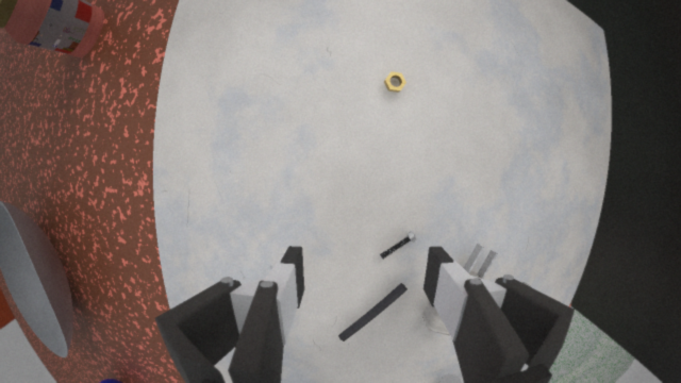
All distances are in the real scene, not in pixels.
> How far is the spot at (374, 315) located from the spot at (316, 180)?
Roughly 8.8 centimetres
> Guess how far the nut at (400, 80) is from the lens.
Roughly 12.1 centimetres
> Would the bolt at (399, 245) be more than 20 centimetres from the camera in this shot? Reply YES or NO.
NO
> Along the viewing direction, how far away is the spot at (413, 237)?
Roughly 13.3 centimetres
